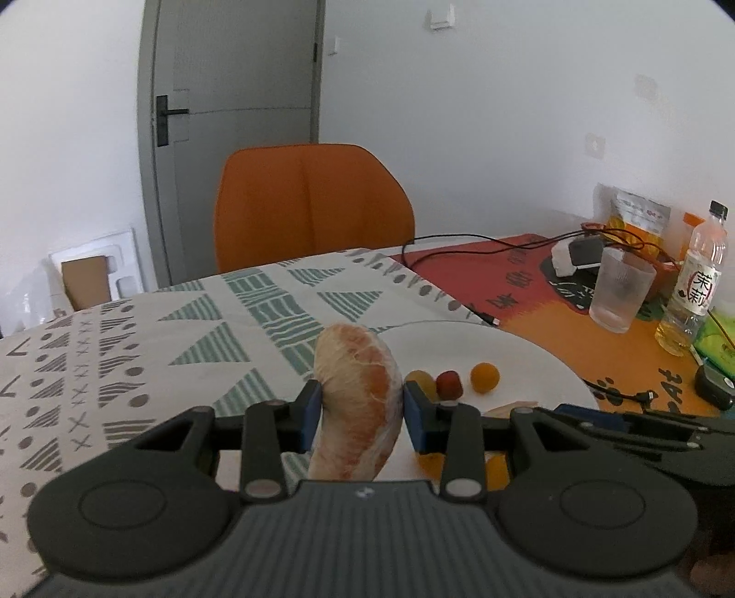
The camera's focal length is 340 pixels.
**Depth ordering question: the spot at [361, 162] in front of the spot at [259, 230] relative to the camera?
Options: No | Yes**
No

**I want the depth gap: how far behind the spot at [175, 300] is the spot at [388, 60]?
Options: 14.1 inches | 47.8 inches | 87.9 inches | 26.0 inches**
26.0 inches

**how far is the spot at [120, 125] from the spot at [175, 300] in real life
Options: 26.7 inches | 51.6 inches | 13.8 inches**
51.6 inches

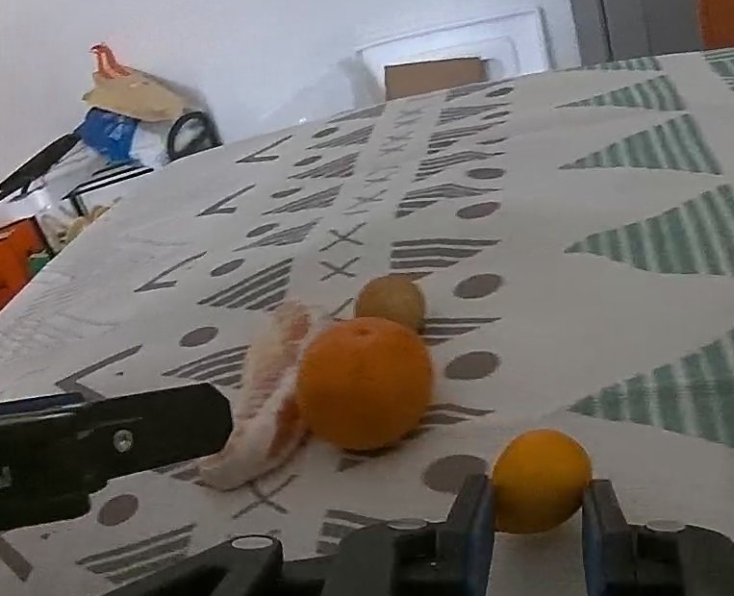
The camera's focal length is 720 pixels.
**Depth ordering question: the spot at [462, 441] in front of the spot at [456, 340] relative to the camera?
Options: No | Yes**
Yes

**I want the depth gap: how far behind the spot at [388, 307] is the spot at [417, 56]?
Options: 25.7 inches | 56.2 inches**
56.2 inches

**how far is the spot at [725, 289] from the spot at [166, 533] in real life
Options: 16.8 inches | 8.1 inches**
8.1 inches

